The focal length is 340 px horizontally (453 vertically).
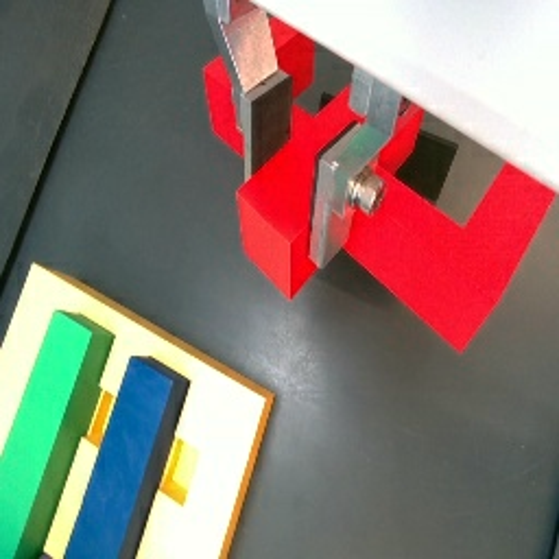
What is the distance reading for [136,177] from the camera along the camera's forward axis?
1.190 feet

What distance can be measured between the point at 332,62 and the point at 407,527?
1.087 ft

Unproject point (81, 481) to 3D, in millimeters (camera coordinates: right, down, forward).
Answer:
(-152, 120, 270)

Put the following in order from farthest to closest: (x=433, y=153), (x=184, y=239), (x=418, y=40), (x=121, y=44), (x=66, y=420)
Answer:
(x=121, y=44) → (x=184, y=239) → (x=433, y=153) → (x=66, y=420) → (x=418, y=40)

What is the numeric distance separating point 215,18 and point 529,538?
345 mm

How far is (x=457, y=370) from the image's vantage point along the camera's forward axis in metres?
0.290

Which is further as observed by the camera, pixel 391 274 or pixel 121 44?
pixel 121 44

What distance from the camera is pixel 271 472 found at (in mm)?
301

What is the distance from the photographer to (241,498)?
0.282m

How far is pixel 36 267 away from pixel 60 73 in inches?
6.94

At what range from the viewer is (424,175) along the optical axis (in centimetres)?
29.8

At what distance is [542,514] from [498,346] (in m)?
0.100

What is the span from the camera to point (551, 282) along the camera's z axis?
0.946ft

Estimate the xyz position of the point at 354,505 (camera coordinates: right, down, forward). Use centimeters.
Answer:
(6.9, 14.2, 28.7)

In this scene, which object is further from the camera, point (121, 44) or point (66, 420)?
point (121, 44)

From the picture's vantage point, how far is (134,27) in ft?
1.280

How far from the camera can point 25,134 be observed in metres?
0.358

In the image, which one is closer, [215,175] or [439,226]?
[439,226]

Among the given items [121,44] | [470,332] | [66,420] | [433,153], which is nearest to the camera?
[470,332]

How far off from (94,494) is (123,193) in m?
0.224

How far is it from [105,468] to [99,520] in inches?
1.03

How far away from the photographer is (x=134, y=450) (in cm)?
23.9

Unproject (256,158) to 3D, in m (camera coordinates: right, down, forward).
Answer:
(-0.007, -0.042, 0.155)
